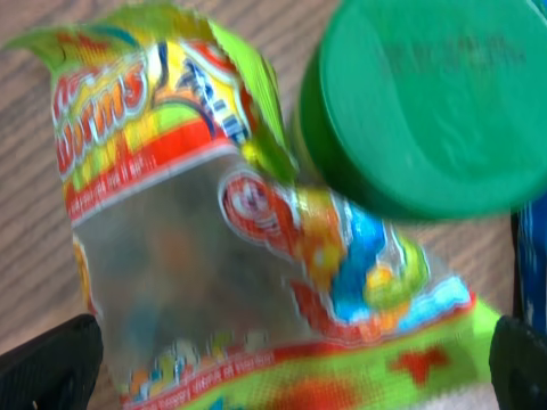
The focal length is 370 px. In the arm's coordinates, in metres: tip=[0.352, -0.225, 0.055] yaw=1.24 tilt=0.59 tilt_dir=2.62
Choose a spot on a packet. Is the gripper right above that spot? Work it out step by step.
Packet: pixel (262, 294)
Going straight down, the gripper lands at: (280, 324)
Offset right in the image: about -0.005 m
Offset up in the image: about 0.010 m
Image right, in the arm's axes = (cos(yaw), sin(yaw)) = (cos(1.24), sin(1.24)) = (0.325, 0.946)
Image up, in the arm's axes = (-sin(yaw), cos(yaw)) = (-0.946, 0.325)
Move = offset right * image right + offset up * image up = -0.005 * (0.325, 0.946) + 0.010 * (-0.946, 0.325) = (-0.011, -0.001) m
Target = tip + move = (0.352, -0.225) + (-0.011, -0.001) = (0.341, -0.226) m
Length of the move = sqrt((-0.011)^2 + (-0.001)^2) = 0.011 m
Lined up (within 0.02 m)? 0.011 < 0.02, so yes
